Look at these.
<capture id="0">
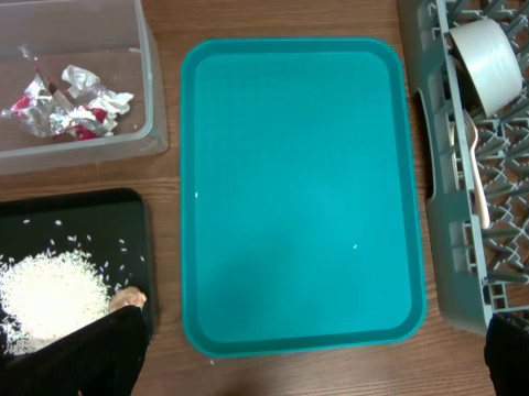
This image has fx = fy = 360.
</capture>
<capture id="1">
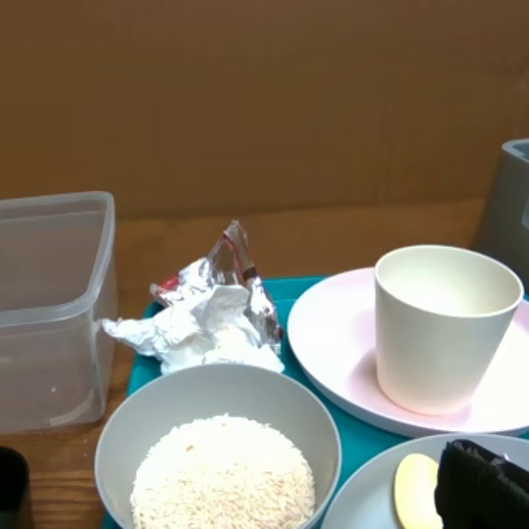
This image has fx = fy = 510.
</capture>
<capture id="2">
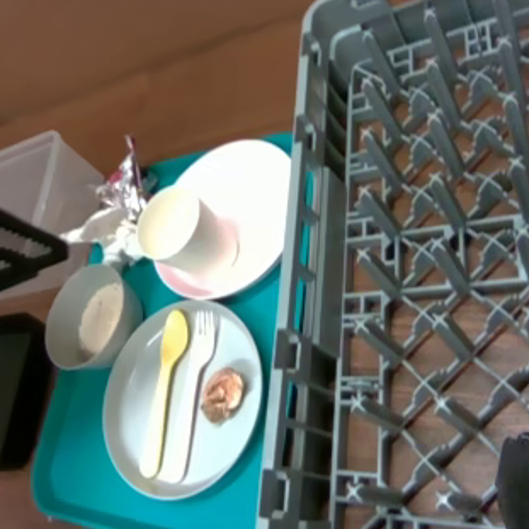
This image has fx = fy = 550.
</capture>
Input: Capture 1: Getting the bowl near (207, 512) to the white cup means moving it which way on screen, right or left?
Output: right
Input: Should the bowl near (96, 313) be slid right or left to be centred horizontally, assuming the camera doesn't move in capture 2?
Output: right
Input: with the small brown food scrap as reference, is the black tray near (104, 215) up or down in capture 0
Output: up
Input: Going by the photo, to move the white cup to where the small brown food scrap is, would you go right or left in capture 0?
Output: left
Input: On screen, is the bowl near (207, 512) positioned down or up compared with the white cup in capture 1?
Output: down
